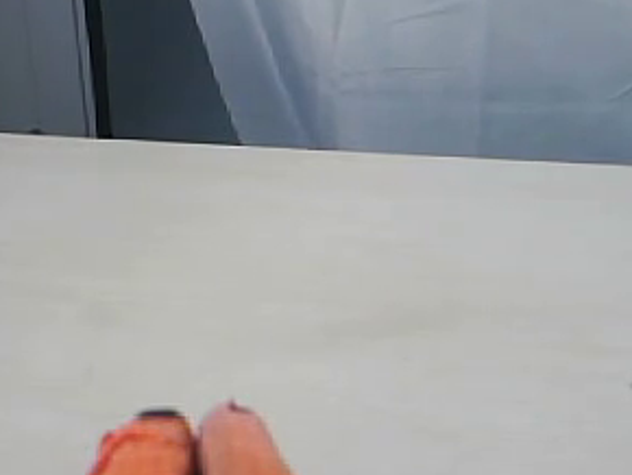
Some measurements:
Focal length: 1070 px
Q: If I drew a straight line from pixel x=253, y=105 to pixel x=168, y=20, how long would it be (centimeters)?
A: 22.5
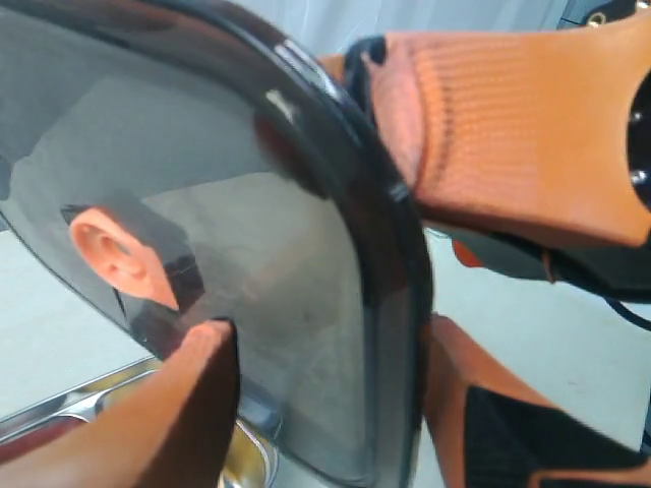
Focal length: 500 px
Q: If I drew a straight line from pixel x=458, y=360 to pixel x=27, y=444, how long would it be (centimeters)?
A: 37.1
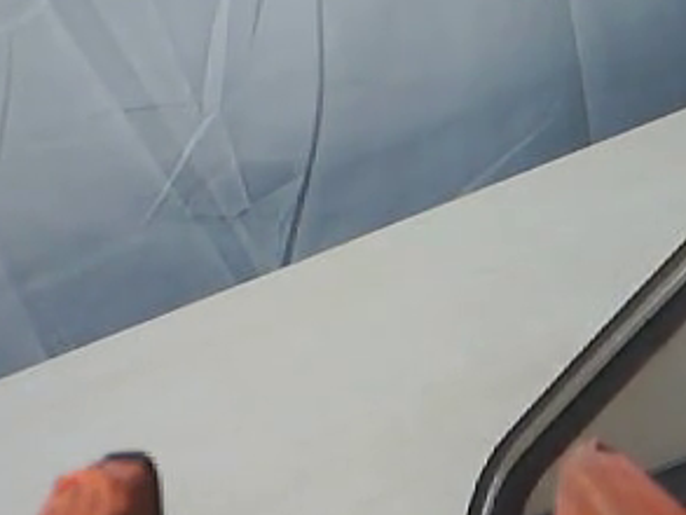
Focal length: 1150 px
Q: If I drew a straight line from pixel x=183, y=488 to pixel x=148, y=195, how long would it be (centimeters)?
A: 25.1
